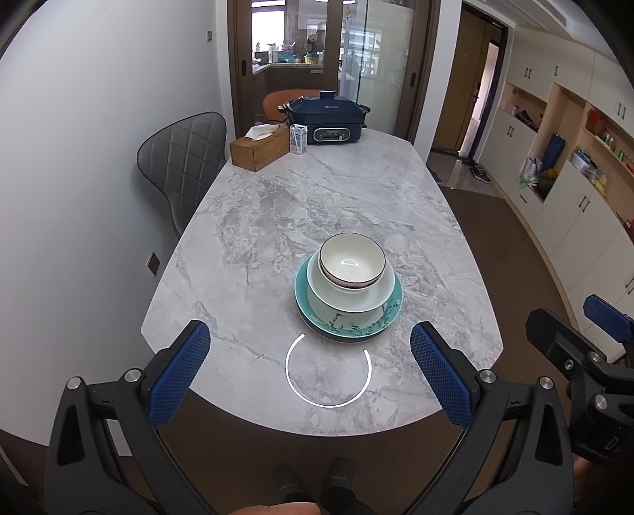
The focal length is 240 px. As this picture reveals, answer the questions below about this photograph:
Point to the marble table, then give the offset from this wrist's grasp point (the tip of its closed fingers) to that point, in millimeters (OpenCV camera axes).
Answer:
(277, 205), offset (-94, -178, 531)

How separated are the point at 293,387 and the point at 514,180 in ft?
10.568

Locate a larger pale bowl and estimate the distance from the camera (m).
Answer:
(349,295), 0.393 m

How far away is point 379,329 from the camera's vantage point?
1.293 ft

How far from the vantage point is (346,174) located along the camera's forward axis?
2.588 ft

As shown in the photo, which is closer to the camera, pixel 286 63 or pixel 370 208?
pixel 370 208

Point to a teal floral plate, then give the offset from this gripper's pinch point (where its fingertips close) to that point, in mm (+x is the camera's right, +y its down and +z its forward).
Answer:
(349, 323), offset (68, 83, 296)

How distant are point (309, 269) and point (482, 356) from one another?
0.407m

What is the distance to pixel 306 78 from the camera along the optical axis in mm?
1603

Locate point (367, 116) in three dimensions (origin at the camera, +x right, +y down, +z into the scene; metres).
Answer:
(0.513, -1.291, 1.928)

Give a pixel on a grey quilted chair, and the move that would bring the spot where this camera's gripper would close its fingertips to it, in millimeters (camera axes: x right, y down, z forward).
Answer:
(182, 158), offset (-553, -458, 751)

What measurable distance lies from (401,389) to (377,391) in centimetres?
4.4

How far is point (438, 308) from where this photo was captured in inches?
18.43

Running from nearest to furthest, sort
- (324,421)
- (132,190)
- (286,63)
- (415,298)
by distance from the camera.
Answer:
(324,421) → (415,298) → (132,190) → (286,63)

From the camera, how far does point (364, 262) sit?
0.419m

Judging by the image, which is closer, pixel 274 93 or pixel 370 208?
pixel 370 208

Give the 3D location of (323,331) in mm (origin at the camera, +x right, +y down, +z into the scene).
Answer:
(20, 122, 391)

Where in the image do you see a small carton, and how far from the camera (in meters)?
(297,138), 0.822 meters

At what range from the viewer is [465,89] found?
2.298m

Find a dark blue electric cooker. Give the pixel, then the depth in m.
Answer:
(326, 121), 0.844 m

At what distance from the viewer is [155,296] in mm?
464

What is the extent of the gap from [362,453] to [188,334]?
1.187 metres

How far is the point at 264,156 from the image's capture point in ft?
2.530
